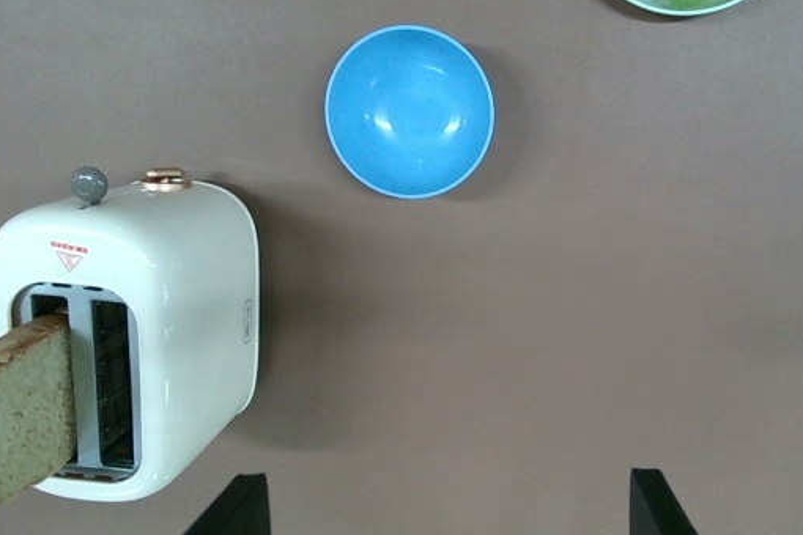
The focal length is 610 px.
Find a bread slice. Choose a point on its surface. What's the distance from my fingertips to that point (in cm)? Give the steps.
Where the fingertips would meet: at (453, 482), depth: about 16.4 cm
Bread slice: at (22, 405), depth: about 39.7 cm
Forward = object depth - fingertip depth = 39.7 - 16.4 = 23.3 cm
Right of the fingertips: about -29.7 cm
Down from the fingertips: about 3.8 cm
Distance = sqrt(forward^2 + right^2 + down^2) = sqrt(23.3^2 + (-29.7)^2 + 3.8^2) = 37.9 cm
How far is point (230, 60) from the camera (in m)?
0.531
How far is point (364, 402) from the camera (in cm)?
60.1
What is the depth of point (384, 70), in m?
0.502
